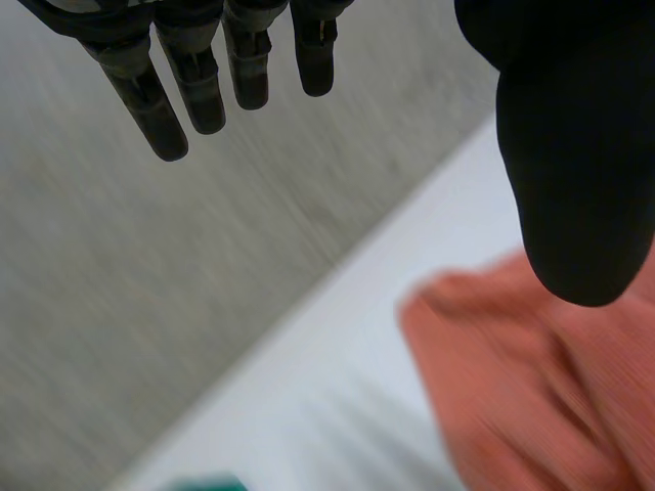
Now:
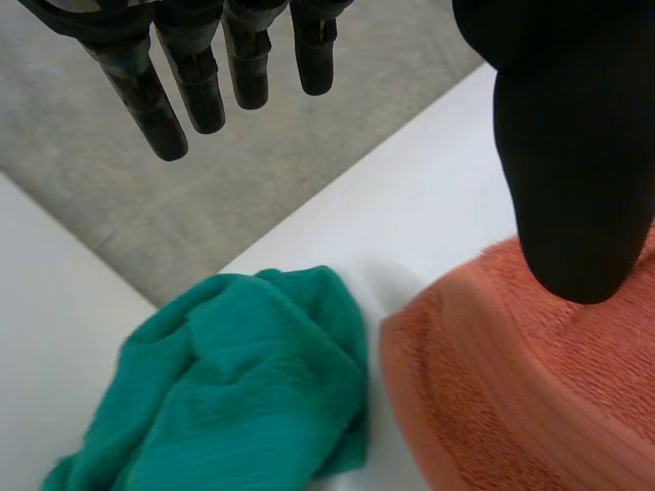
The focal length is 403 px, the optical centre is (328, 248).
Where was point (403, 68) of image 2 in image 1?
[272, 248]
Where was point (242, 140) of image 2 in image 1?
[131, 324]
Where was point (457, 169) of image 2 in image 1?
[318, 342]
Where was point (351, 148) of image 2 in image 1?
[234, 317]
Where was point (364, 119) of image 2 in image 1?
[244, 291]
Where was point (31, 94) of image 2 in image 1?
out of view
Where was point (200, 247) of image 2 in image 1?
[88, 431]
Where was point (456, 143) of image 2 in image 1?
[317, 317]
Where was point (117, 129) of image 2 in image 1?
[1, 332]
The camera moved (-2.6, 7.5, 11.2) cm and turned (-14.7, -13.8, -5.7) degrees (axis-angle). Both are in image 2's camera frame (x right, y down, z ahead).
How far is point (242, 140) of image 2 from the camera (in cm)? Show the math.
Same point in image 1: (131, 324)
Lens distortion: small
With the camera's turn undone = (131, 324) rotated by (14.7, 13.8, 5.7) degrees = (241, 204)
Parallax in y = 204 - 140 = 64 px
Pixels from centre = 204 - 248 = -44 px
Depth = (focal length × move down - pixels from centre × move ahead) / parallax = (403 × 7.5 - (-44) × 11.2) / 64 = (3022.5 - (-492.8)) / 64 = 3515.3 / 64 = 54.9 cm
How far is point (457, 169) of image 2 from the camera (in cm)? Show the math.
Same point in image 1: (318, 342)
Lens distortion: small
With the camera's turn undone = (318, 342) rotated by (14.7, 13.8, 5.7) degrees = (412, 241)
Parallax in y = 241 - 169 = 72 px
Pixels from centre = 241 - 248 = -7 px
Depth = (focal length × move down - pixels from centre × move ahead) / parallax = (403 × 7.5 - (-7) × 11.2) / 72 = (3022.5 - (-78.4)) / 72 = 3100.9 / 72 = 43.1 cm
